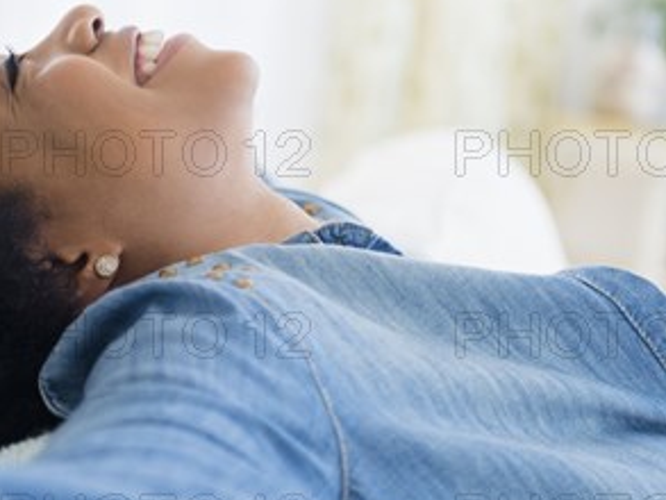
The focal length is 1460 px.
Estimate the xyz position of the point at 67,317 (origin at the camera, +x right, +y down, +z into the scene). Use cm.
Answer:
(-19, 5, 102)

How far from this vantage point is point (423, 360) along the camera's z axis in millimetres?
921

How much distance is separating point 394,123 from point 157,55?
273 centimetres

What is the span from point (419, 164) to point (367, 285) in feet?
3.06

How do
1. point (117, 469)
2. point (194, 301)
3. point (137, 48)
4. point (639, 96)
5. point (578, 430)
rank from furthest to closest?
point (639, 96), point (137, 48), point (578, 430), point (194, 301), point (117, 469)

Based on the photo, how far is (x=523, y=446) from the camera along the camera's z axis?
907mm

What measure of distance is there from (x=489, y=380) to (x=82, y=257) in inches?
13.4

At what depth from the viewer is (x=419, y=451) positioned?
82cm

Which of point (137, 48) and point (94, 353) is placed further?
point (137, 48)

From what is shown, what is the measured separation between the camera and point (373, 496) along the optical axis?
803 millimetres

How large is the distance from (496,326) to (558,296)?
64mm

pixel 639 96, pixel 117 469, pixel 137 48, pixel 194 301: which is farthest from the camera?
pixel 639 96

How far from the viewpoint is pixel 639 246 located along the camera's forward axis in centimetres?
365

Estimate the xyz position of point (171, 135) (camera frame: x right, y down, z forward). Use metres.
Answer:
(-0.13, -0.09, 1.14)

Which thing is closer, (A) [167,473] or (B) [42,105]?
(A) [167,473]

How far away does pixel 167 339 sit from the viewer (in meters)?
0.76

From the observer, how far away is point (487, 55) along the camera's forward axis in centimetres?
388

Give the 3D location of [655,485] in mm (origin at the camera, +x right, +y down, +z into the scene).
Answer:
(207, 151, 962)

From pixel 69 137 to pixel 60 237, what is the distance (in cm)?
8

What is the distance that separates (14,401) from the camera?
0.96 m

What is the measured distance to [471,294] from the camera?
1.03 metres

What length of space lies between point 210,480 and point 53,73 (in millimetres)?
578

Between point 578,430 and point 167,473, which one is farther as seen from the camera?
point 578,430
